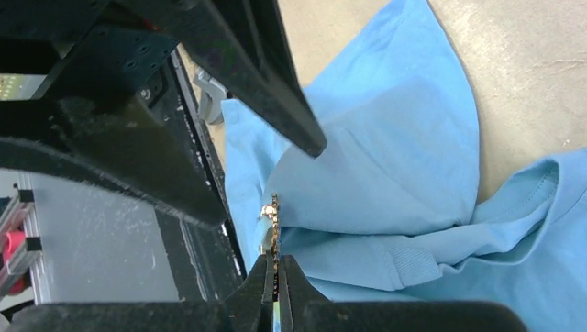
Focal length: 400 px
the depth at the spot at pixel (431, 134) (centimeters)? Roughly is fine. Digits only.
28
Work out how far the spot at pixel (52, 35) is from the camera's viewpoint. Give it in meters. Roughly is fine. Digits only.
0.13
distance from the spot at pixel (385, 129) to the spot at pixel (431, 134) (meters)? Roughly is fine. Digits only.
0.03
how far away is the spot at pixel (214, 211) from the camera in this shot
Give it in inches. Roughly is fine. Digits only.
7
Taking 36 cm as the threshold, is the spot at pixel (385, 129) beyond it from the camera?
no
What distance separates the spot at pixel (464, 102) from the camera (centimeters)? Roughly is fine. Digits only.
28
